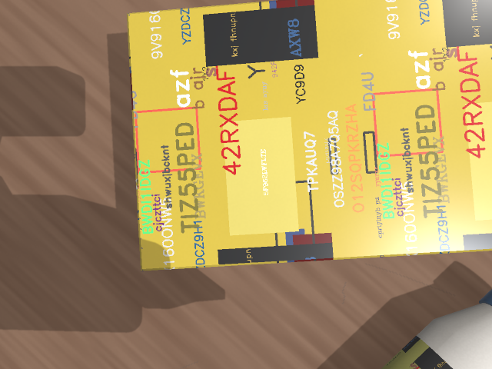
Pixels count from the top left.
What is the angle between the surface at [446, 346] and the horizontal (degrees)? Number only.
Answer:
60
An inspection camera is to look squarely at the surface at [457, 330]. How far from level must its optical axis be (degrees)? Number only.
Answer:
22
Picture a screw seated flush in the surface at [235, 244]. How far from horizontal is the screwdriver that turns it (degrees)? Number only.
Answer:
90
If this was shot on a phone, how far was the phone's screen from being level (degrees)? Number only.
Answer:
3
